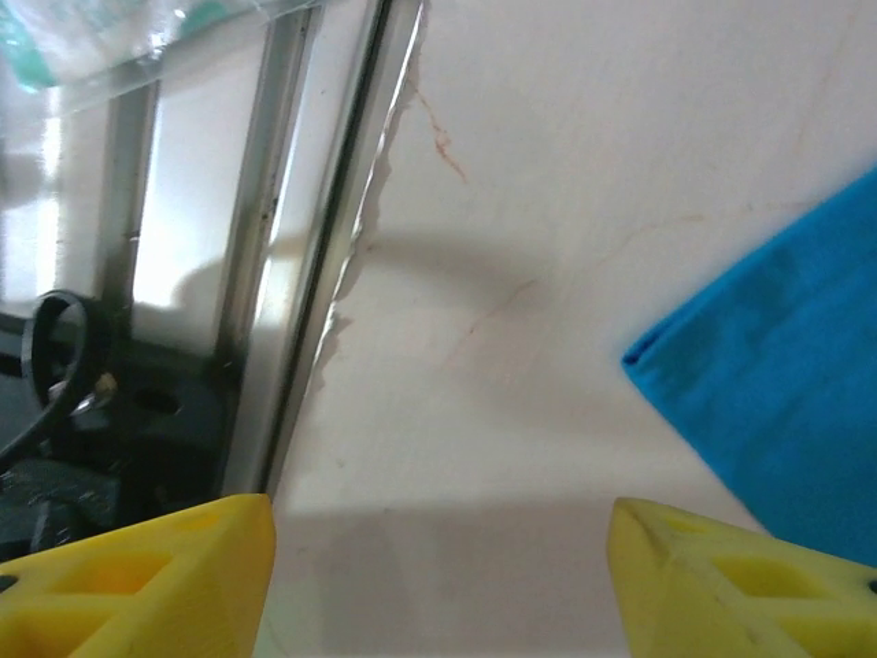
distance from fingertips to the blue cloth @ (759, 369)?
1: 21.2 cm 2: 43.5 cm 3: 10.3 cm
3

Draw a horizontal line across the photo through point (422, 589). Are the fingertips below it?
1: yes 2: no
2

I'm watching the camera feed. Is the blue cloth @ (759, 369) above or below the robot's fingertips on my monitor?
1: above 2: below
1

